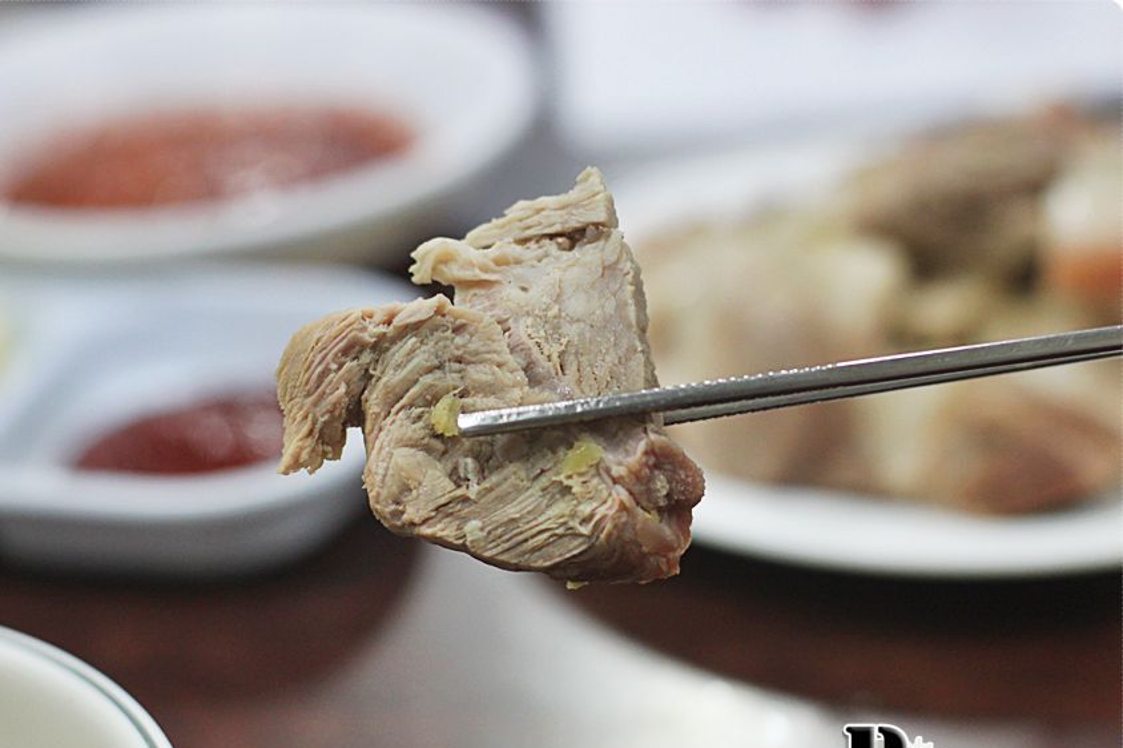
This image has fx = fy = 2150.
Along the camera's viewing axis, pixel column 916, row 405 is 468 mm out.
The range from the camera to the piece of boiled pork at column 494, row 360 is 313 mm.
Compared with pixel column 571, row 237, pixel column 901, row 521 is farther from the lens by 132 mm.
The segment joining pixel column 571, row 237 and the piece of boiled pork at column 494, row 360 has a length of 24 mm.
